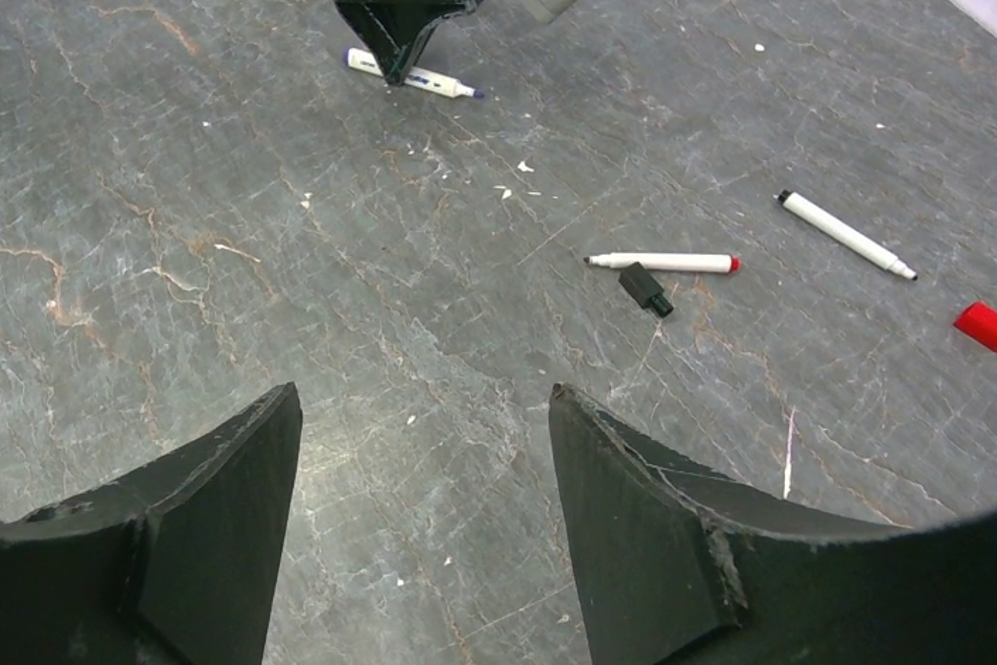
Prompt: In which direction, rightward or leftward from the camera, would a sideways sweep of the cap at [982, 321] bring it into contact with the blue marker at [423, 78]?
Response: Leftward.

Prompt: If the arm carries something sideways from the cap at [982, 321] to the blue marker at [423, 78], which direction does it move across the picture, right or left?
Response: Left.

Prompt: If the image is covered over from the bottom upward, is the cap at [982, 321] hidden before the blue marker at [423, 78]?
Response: Yes.

